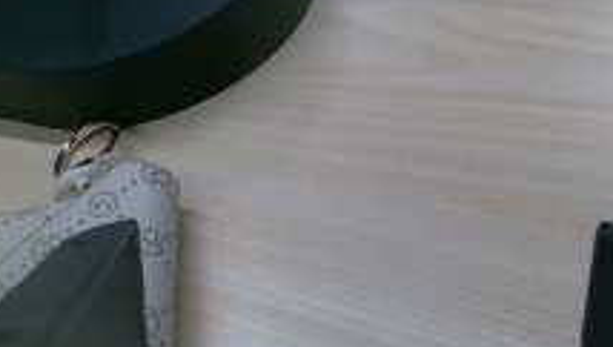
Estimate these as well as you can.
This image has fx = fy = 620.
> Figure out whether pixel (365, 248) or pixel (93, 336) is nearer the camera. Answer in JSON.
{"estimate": "pixel (93, 336)"}
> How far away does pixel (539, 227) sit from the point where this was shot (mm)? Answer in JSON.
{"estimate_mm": 169}
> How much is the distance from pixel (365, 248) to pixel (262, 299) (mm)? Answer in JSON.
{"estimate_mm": 33}
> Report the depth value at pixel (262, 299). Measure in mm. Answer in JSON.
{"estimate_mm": 173}
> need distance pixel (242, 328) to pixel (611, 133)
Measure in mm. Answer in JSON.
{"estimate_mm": 122}
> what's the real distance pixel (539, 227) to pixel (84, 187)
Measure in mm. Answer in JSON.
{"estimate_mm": 136}
